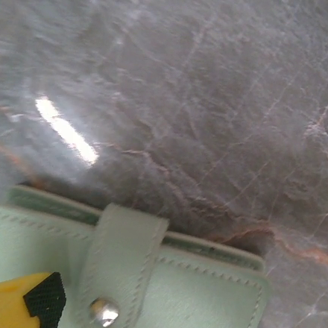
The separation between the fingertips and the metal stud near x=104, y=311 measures 38mm.
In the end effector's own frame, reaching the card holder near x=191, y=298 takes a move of 4mm to the left, 12mm down and 6mm forward.
